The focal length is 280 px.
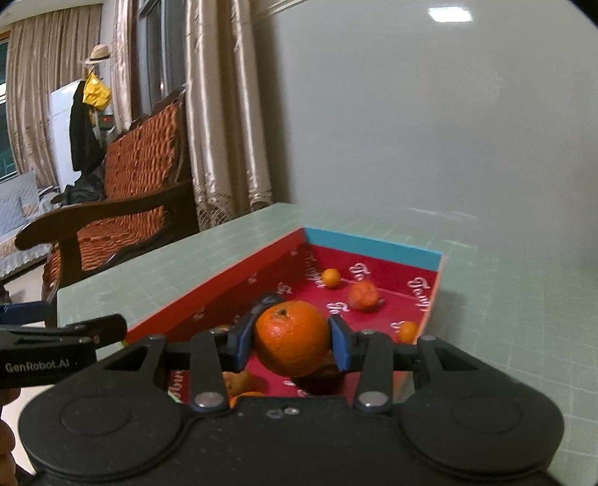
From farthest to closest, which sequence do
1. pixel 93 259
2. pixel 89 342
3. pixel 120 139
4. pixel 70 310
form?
pixel 120 139, pixel 93 259, pixel 70 310, pixel 89 342

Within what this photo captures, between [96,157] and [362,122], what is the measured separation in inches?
85.38

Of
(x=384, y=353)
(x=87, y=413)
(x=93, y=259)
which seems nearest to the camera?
(x=87, y=413)

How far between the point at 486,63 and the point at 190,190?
30.35 inches

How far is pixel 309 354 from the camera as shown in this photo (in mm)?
111

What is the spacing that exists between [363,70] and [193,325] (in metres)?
0.527

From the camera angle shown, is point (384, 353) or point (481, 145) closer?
point (384, 353)

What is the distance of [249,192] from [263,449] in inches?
26.80

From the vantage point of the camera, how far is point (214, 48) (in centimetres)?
52.5

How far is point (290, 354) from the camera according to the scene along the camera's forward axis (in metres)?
0.110

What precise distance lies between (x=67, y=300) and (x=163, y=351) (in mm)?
369

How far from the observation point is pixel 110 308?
286 mm

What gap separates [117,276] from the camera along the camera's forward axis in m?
0.363

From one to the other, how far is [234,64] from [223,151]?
0.761 ft

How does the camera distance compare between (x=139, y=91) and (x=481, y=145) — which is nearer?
(x=481, y=145)

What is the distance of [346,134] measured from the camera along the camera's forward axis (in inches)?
20.95

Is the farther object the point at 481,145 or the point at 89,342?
the point at 481,145

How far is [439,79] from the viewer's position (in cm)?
35.3

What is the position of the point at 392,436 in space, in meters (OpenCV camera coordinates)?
(0.020, 0.036, 0.044)

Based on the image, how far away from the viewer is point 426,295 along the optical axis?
258mm

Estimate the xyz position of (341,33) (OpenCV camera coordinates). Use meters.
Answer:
(0.102, -0.459, 0.435)

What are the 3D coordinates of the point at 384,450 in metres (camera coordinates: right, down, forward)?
(0.017, 0.037, 0.040)

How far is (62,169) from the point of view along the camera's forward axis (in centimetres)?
192.6
